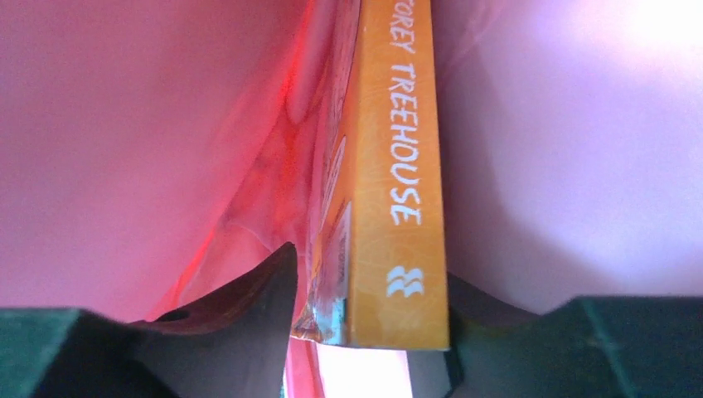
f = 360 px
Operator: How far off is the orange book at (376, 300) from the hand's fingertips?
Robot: 0.072 m
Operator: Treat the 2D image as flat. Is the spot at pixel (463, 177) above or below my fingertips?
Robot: above
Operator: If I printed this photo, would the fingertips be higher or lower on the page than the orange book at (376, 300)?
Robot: higher
